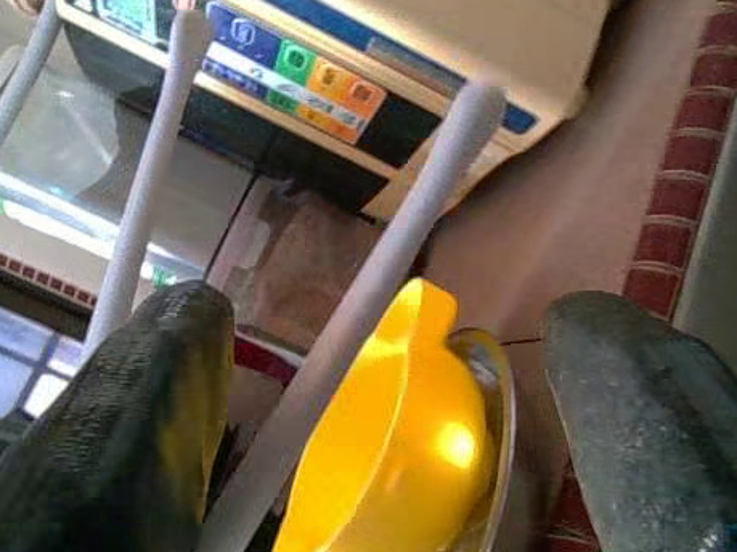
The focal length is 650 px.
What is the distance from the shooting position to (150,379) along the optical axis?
68 millimetres

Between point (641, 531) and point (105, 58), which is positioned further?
point (105, 58)

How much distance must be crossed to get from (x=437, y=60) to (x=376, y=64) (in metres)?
0.034

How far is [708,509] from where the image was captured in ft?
0.196

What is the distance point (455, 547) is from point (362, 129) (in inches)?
9.25

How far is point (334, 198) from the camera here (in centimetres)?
49.2

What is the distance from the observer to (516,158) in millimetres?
407

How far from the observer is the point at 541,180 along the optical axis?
0.354 meters

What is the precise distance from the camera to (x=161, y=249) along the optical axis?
0.502 meters

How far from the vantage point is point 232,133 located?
0.465m

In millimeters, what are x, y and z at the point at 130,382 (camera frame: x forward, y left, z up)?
(66, 25, -11)

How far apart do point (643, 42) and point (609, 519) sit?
0.968 ft

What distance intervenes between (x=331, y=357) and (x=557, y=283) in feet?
0.668

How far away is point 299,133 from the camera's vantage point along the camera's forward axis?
0.411 m

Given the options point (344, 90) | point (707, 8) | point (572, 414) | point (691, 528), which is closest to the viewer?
point (691, 528)

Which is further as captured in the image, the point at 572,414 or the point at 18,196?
the point at 18,196

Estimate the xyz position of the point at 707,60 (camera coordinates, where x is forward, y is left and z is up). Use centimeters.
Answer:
(25.7, -13.4, 8.6)

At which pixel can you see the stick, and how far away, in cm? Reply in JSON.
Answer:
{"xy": [337, 331], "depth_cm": 10.8}
